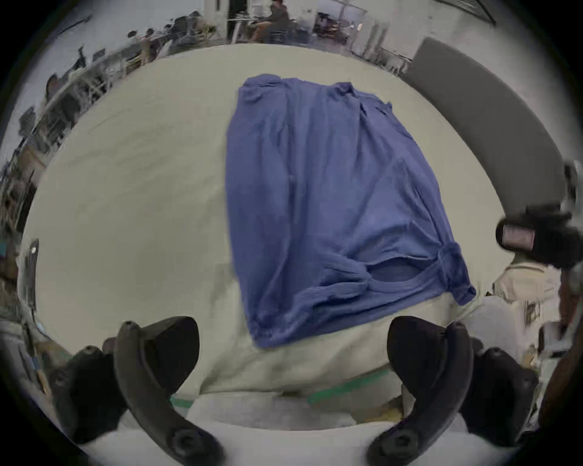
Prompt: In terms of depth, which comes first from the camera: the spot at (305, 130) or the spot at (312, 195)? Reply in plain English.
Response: Between the spot at (305, 130) and the spot at (312, 195), the one that comes first in depth is the spot at (312, 195).

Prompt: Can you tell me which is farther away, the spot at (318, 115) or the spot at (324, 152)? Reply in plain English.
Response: Of the spot at (318, 115) and the spot at (324, 152), the one with the larger depth is the spot at (318, 115).

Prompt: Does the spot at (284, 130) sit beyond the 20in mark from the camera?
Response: No

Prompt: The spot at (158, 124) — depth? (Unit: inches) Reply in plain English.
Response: The distance between the lens and the spot at (158, 124) is 8.5in.

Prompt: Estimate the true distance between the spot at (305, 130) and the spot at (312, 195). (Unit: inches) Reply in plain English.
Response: As the crow flies, the spot at (305, 130) to the spot at (312, 195) is 5.2in.

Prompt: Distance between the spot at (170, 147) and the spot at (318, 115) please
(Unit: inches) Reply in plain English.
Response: The spot at (170, 147) and the spot at (318, 115) are 10.2in apart.

